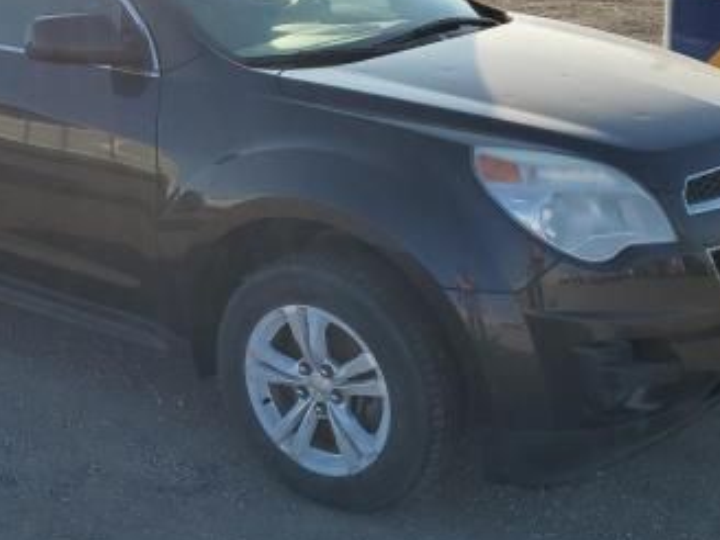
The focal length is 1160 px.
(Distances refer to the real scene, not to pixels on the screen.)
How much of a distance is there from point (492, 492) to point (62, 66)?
1.97 m

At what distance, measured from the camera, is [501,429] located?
321 cm

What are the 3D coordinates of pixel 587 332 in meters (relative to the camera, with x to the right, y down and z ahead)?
(0.59, 0.16, 3.09)

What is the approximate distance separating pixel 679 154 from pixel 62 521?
6.93 ft

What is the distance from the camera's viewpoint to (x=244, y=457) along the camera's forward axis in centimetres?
391

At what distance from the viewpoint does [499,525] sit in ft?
11.6

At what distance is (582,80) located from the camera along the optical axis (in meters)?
3.64

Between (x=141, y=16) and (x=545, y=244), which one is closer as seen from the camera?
(x=545, y=244)

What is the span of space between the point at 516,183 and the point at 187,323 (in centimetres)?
124

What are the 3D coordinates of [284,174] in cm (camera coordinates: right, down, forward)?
(-22, -28, 333)

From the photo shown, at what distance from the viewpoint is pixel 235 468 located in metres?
3.85

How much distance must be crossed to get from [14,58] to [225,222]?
1.09 meters

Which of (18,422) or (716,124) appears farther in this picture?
(18,422)

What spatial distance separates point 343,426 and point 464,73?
3.77 feet

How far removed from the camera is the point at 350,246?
11.1 ft

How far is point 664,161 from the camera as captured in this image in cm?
321

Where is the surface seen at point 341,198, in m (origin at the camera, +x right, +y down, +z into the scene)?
(-0.05, -0.20, 3.23)

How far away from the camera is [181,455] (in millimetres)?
3918

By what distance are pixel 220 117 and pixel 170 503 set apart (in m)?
1.22

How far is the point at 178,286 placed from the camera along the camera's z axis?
3.69 m

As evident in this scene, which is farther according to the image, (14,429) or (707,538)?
(14,429)
